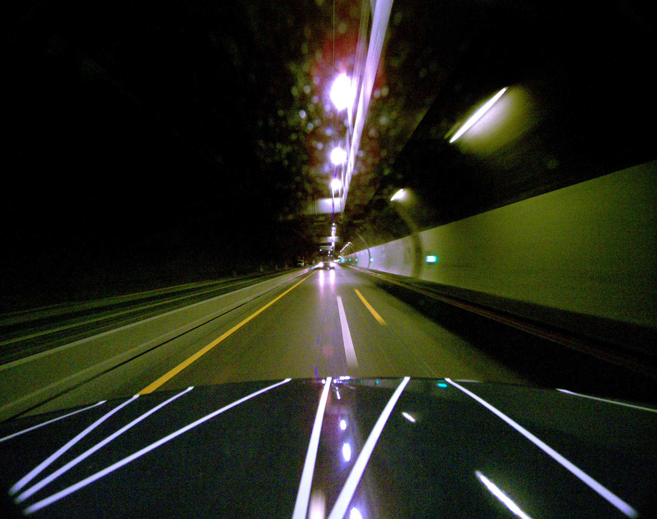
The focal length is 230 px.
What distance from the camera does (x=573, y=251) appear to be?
5.59 m

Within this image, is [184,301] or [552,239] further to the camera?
[184,301]

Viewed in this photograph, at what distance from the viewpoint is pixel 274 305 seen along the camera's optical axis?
8835mm

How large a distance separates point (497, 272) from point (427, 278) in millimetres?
5543

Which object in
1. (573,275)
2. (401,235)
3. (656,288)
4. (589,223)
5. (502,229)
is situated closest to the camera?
(656,288)

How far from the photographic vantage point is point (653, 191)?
4.11m

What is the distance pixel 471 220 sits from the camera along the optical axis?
928 centimetres

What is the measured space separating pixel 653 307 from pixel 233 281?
70.6 feet

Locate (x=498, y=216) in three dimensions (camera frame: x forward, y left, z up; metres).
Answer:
(7.80, -5.72, 1.54)

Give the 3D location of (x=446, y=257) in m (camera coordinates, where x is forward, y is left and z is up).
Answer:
(11.84, -5.99, 0.25)

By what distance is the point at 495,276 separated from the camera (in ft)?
26.9

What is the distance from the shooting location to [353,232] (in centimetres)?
3769

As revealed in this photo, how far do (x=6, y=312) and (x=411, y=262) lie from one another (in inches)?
756

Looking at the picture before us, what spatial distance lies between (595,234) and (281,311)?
27.1ft

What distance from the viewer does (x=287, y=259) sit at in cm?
5603

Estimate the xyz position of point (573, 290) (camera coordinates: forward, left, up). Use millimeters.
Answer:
(5510, -5820, -665)

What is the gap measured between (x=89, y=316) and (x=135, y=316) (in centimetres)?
194

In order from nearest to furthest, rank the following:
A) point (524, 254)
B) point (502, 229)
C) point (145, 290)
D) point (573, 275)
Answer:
point (573, 275), point (524, 254), point (502, 229), point (145, 290)

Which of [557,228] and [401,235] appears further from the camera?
[401,235]

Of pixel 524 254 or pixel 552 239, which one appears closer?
pixel 552 239

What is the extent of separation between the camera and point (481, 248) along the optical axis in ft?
29.6

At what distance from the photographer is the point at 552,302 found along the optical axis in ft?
19.4

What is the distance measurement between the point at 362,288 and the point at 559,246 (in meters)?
7.92
